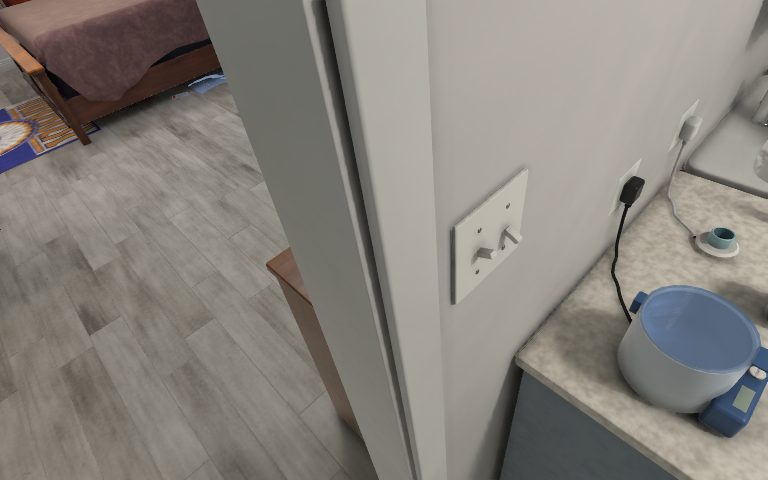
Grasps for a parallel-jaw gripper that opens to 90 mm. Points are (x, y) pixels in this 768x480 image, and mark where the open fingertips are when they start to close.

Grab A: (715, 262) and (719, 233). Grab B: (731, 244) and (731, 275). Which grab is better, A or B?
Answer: A

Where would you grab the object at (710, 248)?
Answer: [[689, 240], [742, 257]]

